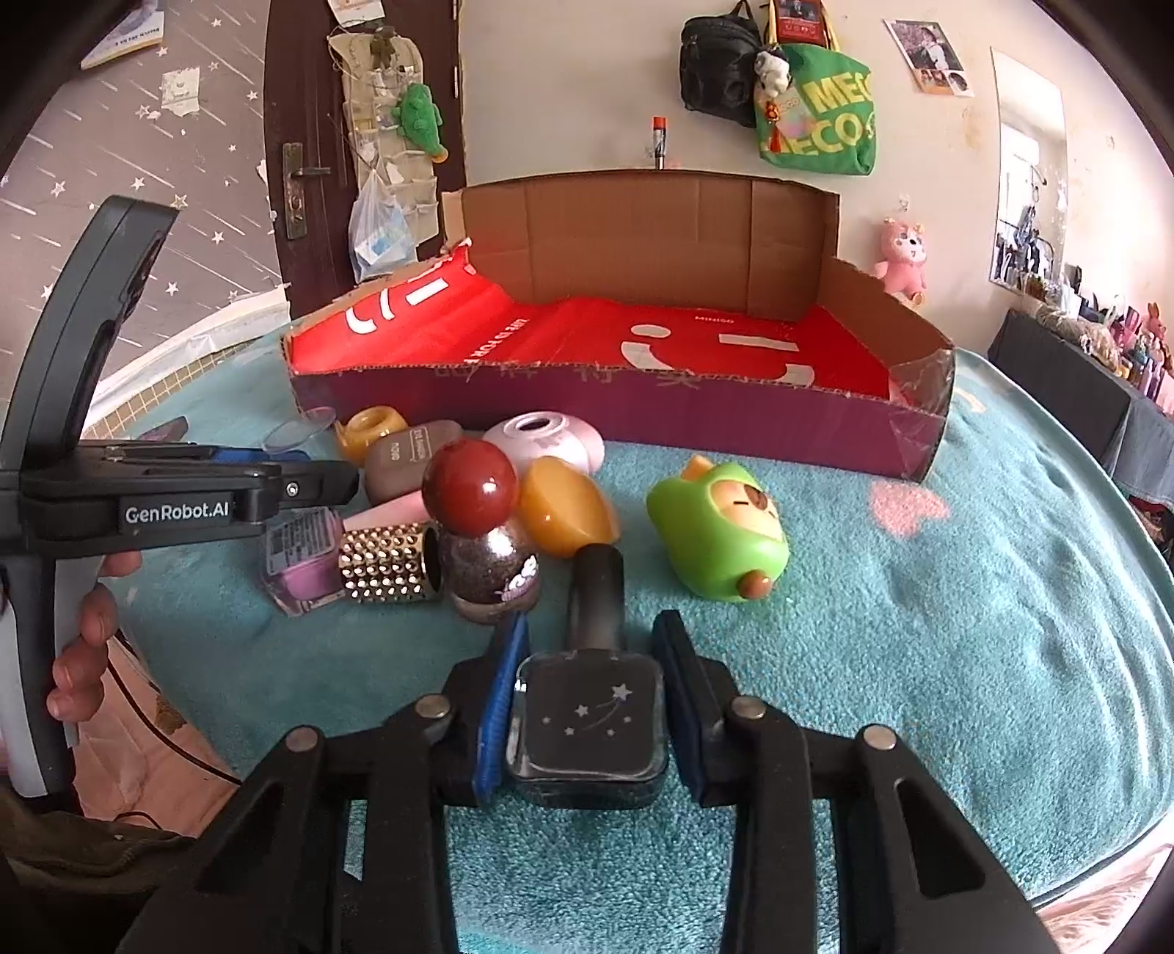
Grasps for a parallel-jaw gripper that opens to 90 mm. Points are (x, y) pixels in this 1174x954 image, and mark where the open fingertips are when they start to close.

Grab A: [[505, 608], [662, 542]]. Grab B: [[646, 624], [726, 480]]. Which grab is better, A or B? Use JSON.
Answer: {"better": "B", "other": "finger_hits_object"}

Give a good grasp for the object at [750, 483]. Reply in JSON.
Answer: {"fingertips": [[635, 492], [809, 622]]}

